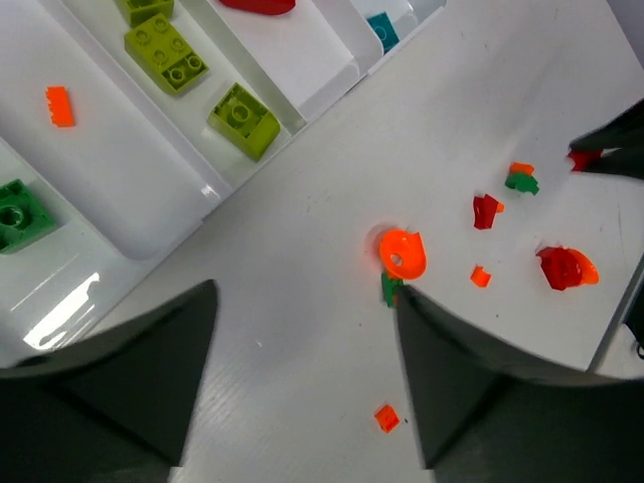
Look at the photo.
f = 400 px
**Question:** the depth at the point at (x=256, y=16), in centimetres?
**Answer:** around 31.9 cm

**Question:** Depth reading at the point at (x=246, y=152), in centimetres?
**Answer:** around 30.0 cm

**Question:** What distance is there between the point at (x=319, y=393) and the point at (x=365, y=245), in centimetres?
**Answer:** around 13.3 cm

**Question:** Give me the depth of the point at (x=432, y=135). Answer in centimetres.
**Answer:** around 39.6 cm

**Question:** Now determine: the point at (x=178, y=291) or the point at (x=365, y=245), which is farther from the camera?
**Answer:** the point at (x=365, y=245)

